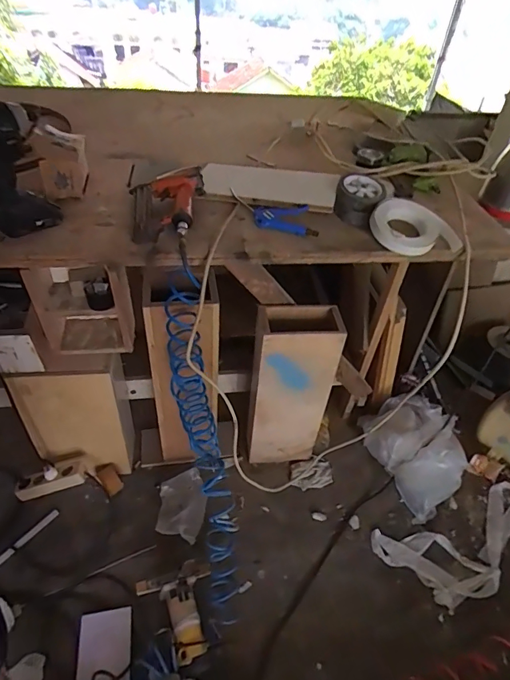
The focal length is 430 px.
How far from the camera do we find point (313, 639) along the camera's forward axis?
3.650 ft

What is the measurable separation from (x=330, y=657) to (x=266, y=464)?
0.565 meters

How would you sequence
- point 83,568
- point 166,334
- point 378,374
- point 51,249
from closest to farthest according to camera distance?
point 51,249 < point 166,334 < point 83,568 < point 378,374

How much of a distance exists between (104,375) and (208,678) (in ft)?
2.502

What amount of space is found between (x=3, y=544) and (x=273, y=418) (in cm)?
86.8

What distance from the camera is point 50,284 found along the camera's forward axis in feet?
3.284

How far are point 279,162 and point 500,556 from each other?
4.523 ft

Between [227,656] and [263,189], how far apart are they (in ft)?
3.848

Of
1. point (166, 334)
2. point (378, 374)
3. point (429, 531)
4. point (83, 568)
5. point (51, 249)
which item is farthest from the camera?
point (378, 374)

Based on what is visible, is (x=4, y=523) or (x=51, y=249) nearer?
(x=51, y=249)

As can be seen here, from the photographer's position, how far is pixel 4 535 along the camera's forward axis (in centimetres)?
126.6

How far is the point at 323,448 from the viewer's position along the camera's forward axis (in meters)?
1.493

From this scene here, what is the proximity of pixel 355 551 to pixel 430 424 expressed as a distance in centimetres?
48.9

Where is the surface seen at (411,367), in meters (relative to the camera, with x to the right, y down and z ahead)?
(0.636, 0.110, 1.741)

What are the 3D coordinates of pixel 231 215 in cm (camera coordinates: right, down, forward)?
(-5.6, -29.5, 101.1)

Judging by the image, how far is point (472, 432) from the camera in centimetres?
156.7

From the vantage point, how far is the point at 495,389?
69.07 inches

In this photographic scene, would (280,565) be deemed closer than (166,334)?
No

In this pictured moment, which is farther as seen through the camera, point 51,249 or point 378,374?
point 378,374

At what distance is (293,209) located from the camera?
1000 millimetres

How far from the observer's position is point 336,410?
1639mm

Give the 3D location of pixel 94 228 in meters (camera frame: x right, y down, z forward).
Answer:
(-0.360, -0.250, 0.958)

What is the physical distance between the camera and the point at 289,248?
3.062ft
